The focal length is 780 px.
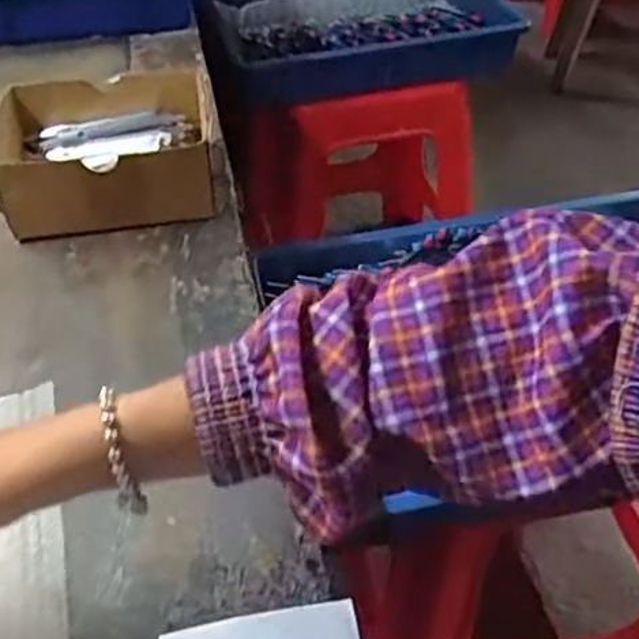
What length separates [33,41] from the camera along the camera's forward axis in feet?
2.722

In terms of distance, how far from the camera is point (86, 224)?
1.916 ft

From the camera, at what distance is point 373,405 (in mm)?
296

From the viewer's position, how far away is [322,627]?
1.256 feet

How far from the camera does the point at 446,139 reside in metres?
1.080

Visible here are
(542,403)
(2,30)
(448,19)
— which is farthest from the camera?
(448,19)

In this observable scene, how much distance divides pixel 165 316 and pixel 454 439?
0.295m

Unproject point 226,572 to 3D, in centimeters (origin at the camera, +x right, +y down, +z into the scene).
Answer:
(-4.7, 12.9, 41.0)

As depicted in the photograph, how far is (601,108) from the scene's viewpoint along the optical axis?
1.613m

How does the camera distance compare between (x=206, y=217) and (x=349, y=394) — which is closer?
(x=349, y=394)

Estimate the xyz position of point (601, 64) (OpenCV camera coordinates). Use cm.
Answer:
(71.9, -64.9, 194.5)

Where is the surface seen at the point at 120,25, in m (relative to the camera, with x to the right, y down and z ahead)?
(-0.214, -0.317, 0.822)

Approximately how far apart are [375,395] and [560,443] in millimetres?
69

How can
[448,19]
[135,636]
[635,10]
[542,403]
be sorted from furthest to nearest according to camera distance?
[635,10], [448,19], [135,636], [542,403]

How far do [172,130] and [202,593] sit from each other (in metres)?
0.392

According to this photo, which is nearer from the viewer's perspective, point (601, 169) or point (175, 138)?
point (175, 138)

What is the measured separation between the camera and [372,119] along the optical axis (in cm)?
104.3

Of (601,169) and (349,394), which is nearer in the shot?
(349,394)

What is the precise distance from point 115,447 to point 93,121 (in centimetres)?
41.7

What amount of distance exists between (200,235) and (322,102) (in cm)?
48.2

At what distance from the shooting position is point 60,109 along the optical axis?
0.643m

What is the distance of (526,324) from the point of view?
0.985 ft

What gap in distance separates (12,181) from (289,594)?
0.347m
